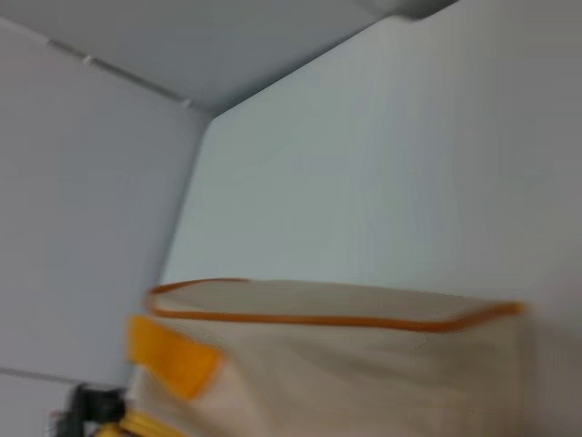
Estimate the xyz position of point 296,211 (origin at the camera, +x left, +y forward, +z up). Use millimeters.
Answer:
(0, 534, 8)

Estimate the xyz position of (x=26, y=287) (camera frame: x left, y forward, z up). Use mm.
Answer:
(354, 728, -88)

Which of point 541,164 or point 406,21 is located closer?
point 541,164

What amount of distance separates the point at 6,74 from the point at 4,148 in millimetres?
100

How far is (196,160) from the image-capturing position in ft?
2.77

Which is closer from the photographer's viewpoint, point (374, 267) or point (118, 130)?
point (374, 267)

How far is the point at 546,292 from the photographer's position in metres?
0.31

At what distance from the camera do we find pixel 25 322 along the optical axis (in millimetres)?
723

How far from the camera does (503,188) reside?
1.160 feet

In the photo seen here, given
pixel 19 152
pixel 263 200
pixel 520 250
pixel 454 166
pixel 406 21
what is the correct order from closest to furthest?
pixel 520 250
pixel 454 166
pixel 406 21
pixel 263 200
pixel 19 152

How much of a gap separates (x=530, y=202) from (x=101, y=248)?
2.029 ft

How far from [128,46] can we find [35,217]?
0.845 ft

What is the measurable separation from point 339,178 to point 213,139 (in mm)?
354

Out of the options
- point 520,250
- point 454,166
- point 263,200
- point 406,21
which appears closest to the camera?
point 520,250

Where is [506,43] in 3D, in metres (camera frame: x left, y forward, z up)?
(-0.148, 0.393, 0.125)

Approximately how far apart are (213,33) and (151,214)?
31.0 centimetres

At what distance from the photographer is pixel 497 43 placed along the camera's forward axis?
399mm

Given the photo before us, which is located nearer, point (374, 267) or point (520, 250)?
point (520, 250)

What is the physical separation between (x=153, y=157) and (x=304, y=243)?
1.395 ft

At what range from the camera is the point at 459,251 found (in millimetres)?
362

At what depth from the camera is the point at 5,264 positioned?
2.353 ft

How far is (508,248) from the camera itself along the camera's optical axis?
337 millimetres

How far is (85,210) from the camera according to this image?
0.78 metres
